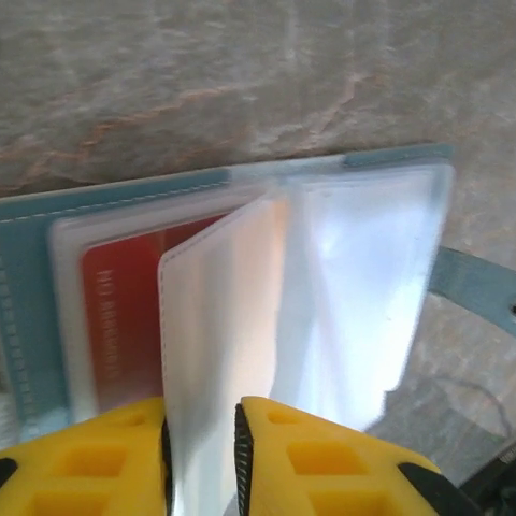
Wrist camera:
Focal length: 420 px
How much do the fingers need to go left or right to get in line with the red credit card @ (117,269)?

left by 18 millimeters

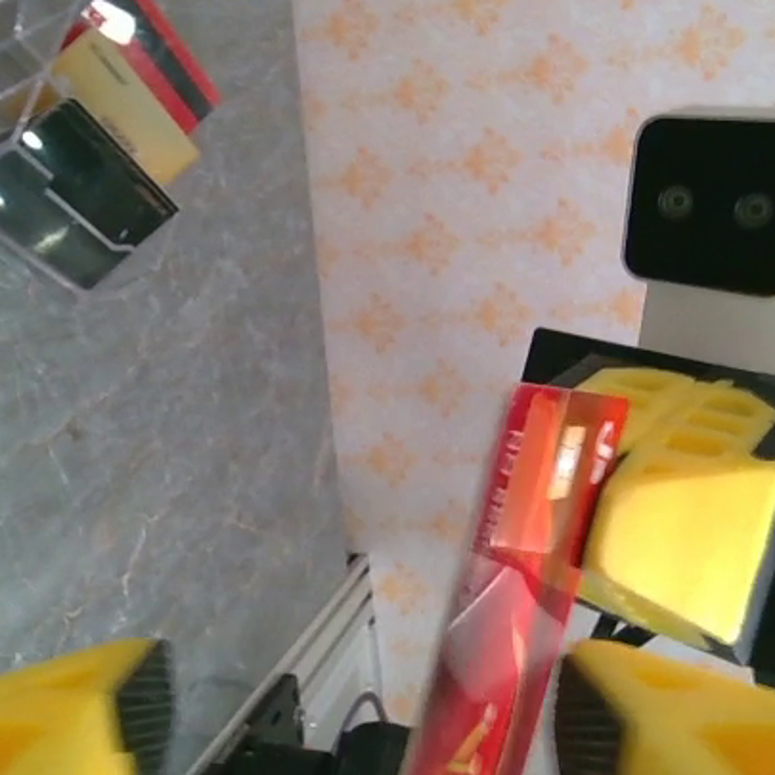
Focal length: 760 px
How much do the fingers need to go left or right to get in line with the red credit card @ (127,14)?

left by 105 millimeters

